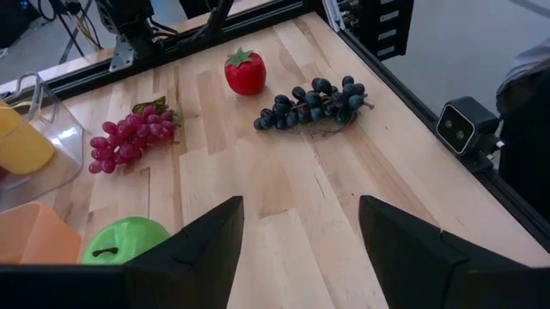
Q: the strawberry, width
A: 6.5 cm
